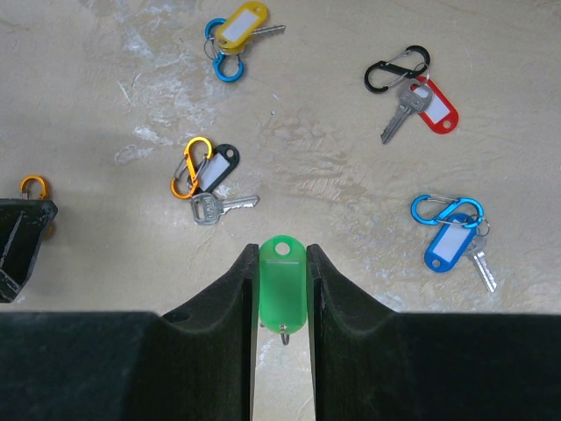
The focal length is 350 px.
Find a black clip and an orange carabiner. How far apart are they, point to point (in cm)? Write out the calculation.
Black clip: at (387, 66), depth ≈ 25.7 cm
Orange carabiner: at (186, 162), depth ≈ 26.9 cm
Gap across the image ≈ 16.9 cm
Depth gap = 26.9 − 25.7 = 1.2 cm
Total distance = √(gap across the image² + depth gap²) = √(16.9² + 1.2²) = 16.9 cm
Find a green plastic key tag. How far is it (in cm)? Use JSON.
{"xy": [283, 306], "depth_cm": 15.4}
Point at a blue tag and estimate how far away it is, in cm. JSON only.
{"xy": [452, 239], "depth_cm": 25.5}
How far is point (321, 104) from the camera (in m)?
0.265
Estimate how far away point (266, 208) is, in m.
0.269
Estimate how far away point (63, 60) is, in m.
0.280
